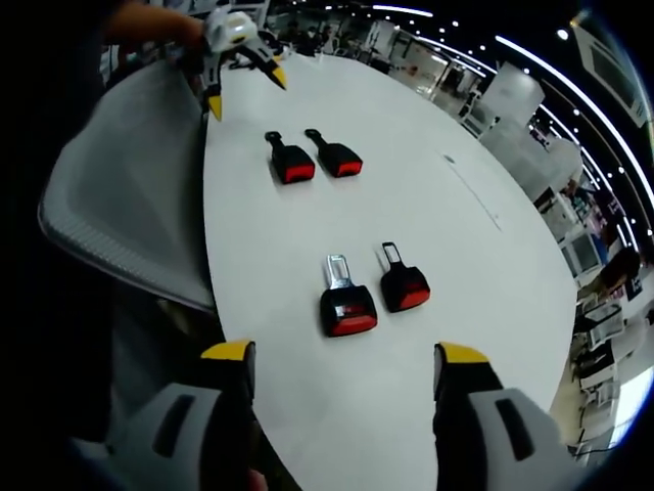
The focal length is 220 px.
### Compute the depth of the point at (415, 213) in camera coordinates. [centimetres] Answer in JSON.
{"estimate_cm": 33.3}

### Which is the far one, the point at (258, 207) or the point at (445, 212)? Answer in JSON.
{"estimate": "point at (445, 212)"}

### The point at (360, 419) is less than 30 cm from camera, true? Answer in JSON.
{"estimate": true}

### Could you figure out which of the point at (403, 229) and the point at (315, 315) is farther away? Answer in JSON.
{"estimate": "point at (403, 229)"}

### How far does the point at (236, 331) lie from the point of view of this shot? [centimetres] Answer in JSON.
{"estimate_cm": 17.9}

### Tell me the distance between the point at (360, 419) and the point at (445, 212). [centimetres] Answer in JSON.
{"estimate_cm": 36.0}

